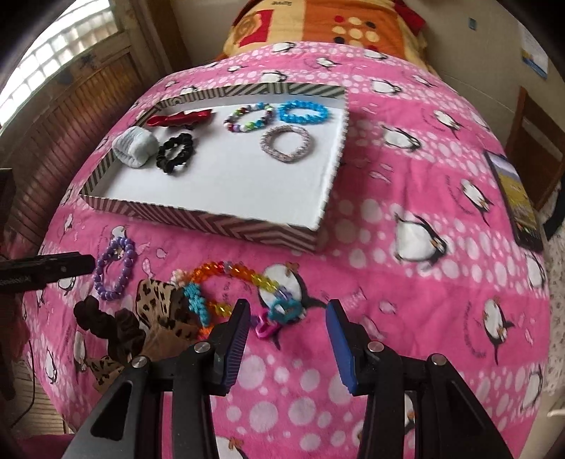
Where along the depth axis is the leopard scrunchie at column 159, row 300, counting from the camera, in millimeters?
143 millimeters
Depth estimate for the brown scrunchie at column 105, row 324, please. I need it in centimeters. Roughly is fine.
12 centimeters
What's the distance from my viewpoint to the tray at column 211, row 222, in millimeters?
153 millimeters
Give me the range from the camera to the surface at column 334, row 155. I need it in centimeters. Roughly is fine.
20 centimeters
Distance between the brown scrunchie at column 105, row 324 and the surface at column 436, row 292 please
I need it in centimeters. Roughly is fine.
26 centimeters
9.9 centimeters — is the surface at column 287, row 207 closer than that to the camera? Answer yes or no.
no
